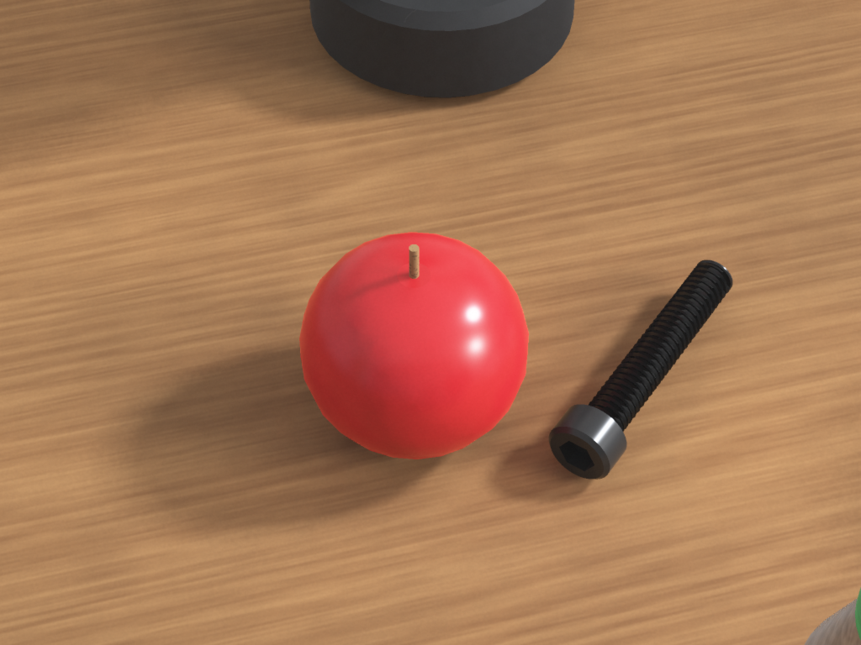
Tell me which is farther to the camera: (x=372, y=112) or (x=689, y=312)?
(x=372, y=112)

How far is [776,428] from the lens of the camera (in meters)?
0.567

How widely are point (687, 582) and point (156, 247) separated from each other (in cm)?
18.4

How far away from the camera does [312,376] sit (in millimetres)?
537

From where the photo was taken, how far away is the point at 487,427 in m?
0.541

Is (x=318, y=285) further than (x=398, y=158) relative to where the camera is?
No

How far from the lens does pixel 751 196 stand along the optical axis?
623 mm

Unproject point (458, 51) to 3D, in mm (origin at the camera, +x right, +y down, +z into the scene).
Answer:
(8, -81, 630)

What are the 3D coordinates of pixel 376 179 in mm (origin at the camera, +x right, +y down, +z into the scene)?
(-16, -43, 627)

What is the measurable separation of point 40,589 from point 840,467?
0.692ft

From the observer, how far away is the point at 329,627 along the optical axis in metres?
0.526

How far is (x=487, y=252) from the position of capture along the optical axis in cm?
60.8

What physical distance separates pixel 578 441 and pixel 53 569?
0.138m

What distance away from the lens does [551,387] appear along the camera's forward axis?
576 mm

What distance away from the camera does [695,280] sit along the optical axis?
0.582 m

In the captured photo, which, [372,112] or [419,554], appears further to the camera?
[372,112]

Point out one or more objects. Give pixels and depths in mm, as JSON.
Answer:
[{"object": "bolt", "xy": [636, 376], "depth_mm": 561}]
